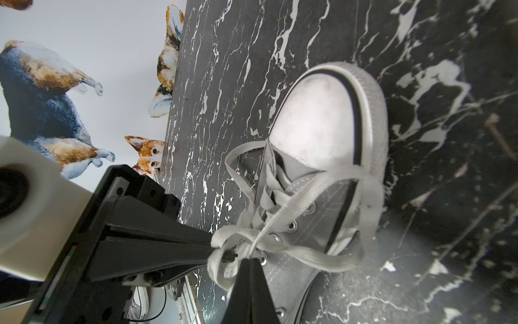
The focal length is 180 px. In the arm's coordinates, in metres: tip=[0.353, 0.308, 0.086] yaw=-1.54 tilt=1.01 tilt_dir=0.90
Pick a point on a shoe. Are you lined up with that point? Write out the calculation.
Shoe: at (315, 186)
Spot straight below the gripper: (293, 257)
Error right in the picture ≈ 0.023 m
Error up in the picture ≈ 0.039 m
Picture right, in the arm's axes = (cos(yaw), sin(yaw)) = (cos(-1.54), sin(-1.54)) = (0.031, -1.000)
Picture up, in the arm's axes = (-sin(yaw), cos(yaw)) = (1.000, 0.031)
Move = error right × picture right + error up × picture up = 0.023 × (0.031, -1.000) + 0.039 × (1.000, 0.031) = (0.040, -0.022) m
New position = tip + move = (0.353, 0.308) + (0.040, -0.022) = (0.393, 0.286) m
Length of the move = √(0.040² + (-0.022)²) = 0.046 m
Lined up (within 0.02 m)? 0.046 ≥ 0.02, so no
